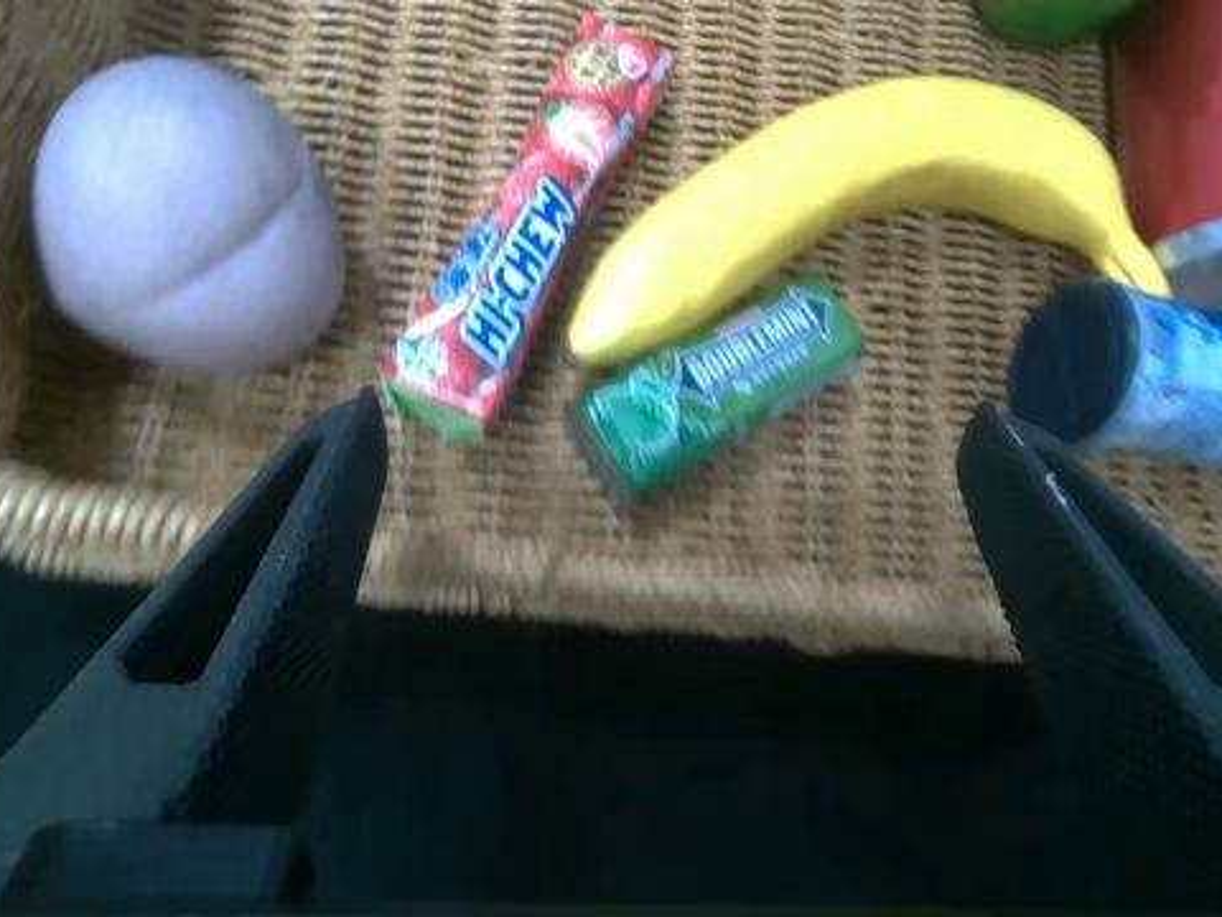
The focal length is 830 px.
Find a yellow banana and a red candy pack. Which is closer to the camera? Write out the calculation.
Yellow banana: pixel (917, 141), depth: about 22.7 cm
Red candy pack: pixel (454, 360), depth: about 20.3 cm
Comparison: 20.3 < 22.7
Closer: red candy pack
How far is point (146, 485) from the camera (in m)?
0.203
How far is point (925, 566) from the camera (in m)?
0.240
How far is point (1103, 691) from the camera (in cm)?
9.3
